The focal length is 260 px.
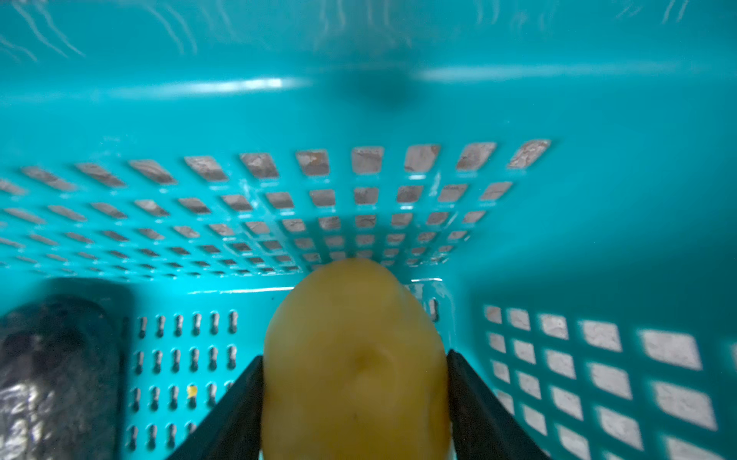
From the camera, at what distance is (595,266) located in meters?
0.070

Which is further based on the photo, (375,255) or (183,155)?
(375,255)

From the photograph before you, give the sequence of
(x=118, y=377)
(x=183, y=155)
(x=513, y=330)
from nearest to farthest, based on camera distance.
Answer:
(x=183, y=155) < (x=513, y=330) < (x=118, y=377)

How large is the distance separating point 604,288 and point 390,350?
2.38 inches

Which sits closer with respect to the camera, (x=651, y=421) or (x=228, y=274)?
(x=651, y=421)

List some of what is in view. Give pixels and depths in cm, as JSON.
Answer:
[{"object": "yellow-brown potato", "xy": [350, 311], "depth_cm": 8.0}]

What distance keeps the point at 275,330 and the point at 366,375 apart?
0.032 meters

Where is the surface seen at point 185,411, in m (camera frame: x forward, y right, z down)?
(0.120, -0.079, 0.082)

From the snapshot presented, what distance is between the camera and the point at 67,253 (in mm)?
85

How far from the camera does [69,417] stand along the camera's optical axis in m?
0.096

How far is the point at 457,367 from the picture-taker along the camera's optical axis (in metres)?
0.086

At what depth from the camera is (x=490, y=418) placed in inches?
2.62

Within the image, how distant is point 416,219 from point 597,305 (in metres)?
0.055

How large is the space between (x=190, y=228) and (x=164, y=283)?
0.212 feet

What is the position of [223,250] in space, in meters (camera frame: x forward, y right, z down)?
(0.089, -0.045, 0.009)

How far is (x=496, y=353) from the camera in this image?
10.8 cm

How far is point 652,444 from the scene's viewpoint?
6.2 cm

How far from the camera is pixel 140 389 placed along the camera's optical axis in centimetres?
12.1
